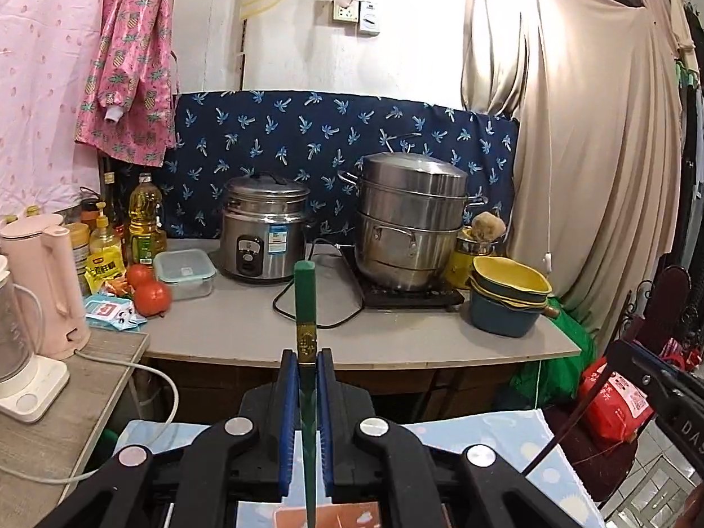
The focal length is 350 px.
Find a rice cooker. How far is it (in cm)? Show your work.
Location: (264, 236)
Opposite edges: (221, 227), (304, 233)
Size in the image = sqrt((304 - 221)^2 + (233 - 227)^2) = 83 px
Real size: about 21.9 cm
Depth = focal length * real size / size in the image = 350 * 21.9 / 83 = 92.3 cm
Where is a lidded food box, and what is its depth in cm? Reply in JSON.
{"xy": [185, 273], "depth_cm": 79.9}
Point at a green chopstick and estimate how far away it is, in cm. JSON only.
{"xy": [306, 309], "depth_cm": 11.5}
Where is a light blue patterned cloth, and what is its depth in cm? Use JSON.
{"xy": [504, 439], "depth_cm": 48.6}
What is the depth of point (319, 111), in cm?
100.2
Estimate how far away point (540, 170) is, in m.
0.884
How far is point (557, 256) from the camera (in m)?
1.027
